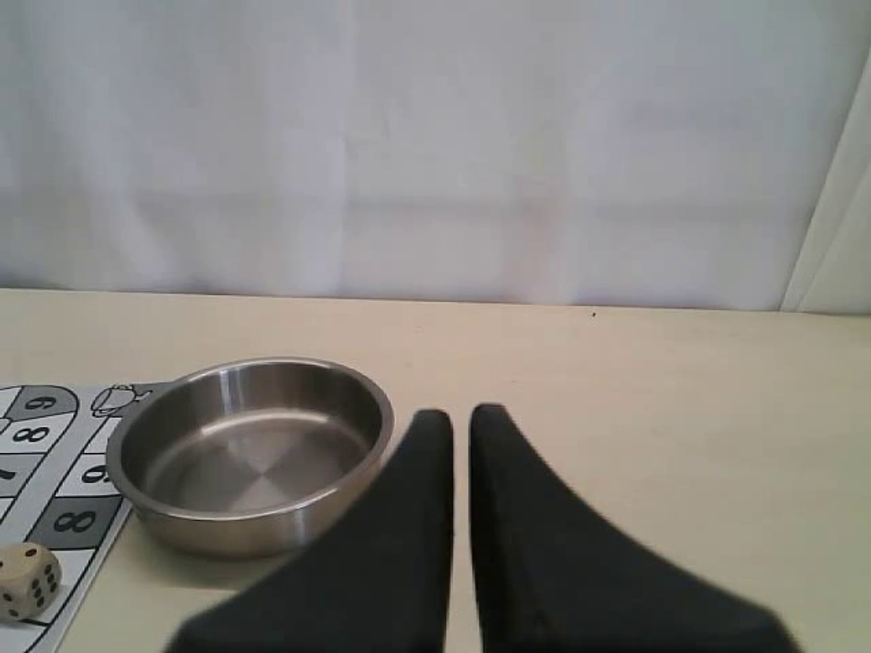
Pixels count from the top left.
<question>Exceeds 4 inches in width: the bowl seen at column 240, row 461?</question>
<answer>Yep</answer>
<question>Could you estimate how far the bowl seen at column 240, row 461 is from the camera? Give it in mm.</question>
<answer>477 millimetres</answer>
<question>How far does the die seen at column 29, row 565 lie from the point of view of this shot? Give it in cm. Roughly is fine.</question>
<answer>36 centimetres</answer>
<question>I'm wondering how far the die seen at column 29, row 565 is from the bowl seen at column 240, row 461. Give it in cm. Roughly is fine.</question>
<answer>15 centimetres</answer>
